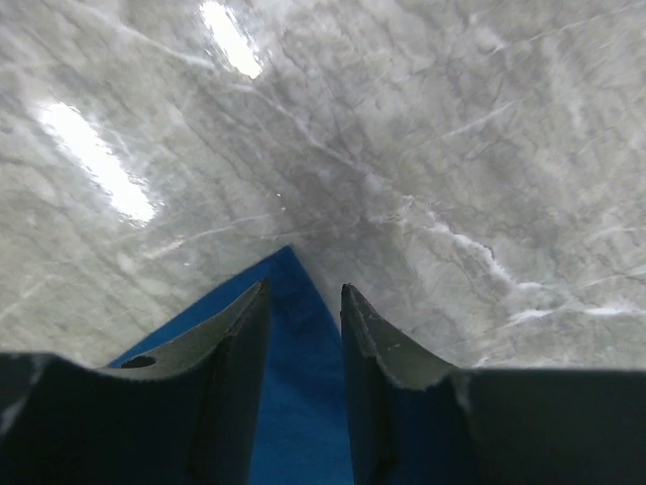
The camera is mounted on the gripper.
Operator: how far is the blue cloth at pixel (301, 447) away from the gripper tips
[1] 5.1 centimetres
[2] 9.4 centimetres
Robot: 2
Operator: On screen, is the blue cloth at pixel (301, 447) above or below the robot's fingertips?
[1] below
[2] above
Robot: 1
